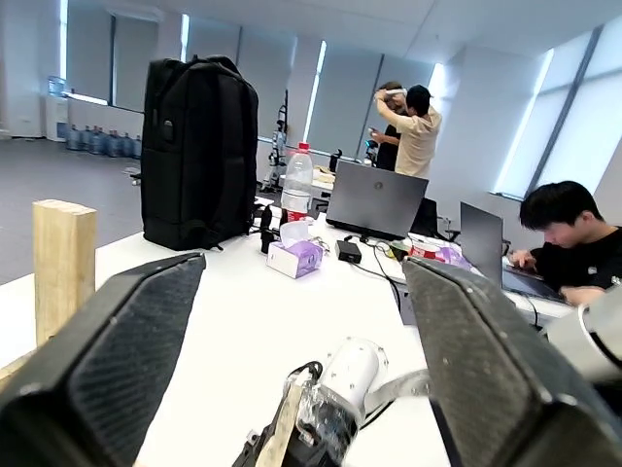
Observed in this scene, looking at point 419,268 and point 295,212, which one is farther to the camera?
point 295,212

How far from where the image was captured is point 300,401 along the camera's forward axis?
216 millimetres

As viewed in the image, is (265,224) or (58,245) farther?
(265,224)

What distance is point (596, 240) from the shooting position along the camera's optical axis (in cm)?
106.7

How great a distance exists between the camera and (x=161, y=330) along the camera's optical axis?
72mm

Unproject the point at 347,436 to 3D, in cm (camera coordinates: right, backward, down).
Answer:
(2.7, -21.6, 13.7)

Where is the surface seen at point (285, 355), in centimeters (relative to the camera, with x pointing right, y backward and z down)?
(-3.8, -44.4, 16.1)

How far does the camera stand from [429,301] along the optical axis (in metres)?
0.078

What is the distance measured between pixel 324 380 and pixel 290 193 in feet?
2.134

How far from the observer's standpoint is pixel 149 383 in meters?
0.067

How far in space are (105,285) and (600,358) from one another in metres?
0.301

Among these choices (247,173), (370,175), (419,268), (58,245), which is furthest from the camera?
(370,175)

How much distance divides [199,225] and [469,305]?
685 mm

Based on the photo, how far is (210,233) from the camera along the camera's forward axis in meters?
0.714

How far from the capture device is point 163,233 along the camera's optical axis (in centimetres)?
66.9

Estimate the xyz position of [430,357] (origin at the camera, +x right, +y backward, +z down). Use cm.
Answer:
(3.2, -7.8, 2.9)

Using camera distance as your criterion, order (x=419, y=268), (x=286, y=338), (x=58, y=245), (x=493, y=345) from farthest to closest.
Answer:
(x=286, y=338), (x=58, y=245), (x=419, y=268), (x=493, y=345)

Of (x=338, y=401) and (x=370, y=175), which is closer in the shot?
(x=338, y=401)

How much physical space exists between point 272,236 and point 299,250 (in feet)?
0.378

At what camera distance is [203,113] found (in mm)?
605

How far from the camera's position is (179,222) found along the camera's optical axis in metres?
0.651

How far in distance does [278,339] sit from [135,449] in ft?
1.390

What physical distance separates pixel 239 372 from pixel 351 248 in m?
0.598
